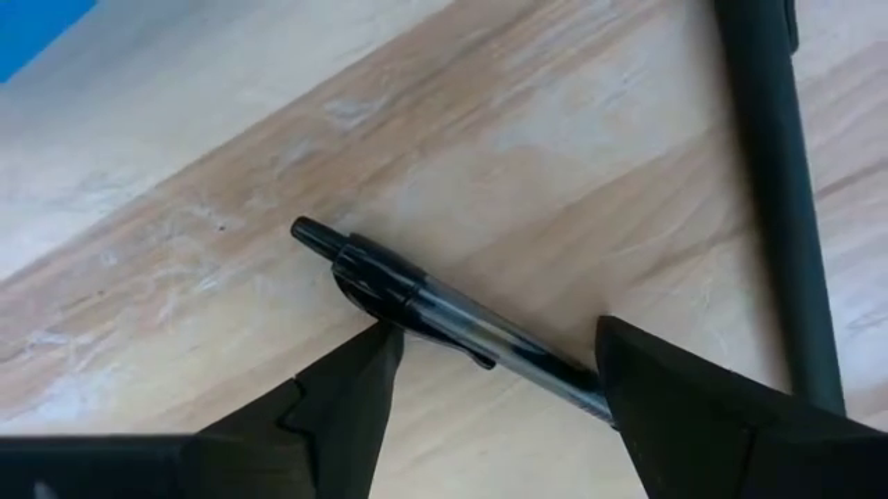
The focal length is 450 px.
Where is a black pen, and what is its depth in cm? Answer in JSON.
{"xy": [451, 323], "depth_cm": 8.6}
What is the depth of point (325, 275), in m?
0.088
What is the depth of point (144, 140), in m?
0.078
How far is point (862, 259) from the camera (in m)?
0.092
